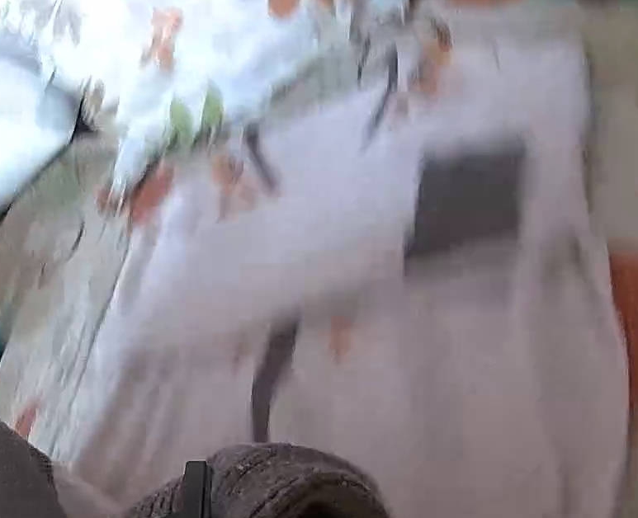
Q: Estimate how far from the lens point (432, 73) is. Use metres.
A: 0.384 m
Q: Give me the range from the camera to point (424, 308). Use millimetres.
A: 265 mm
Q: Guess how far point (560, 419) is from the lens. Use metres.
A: 0.190 m
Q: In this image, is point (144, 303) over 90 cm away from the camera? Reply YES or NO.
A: NO
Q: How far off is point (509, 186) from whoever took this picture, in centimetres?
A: 27.3 cm
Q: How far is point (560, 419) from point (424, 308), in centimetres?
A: 9.7 cm
